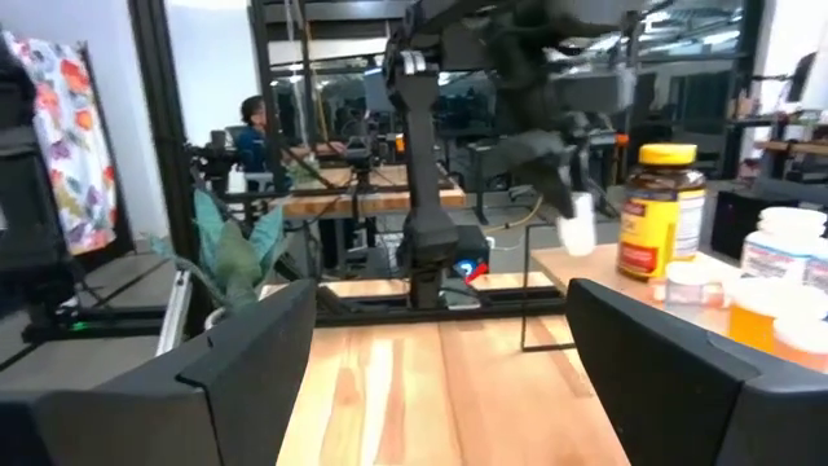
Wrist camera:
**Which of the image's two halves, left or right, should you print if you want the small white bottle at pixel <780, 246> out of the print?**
Left

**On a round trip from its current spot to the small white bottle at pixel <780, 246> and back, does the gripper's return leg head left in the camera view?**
Yes

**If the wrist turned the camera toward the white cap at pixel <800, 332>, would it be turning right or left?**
Right

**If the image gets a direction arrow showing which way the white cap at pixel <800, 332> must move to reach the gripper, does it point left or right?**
Left

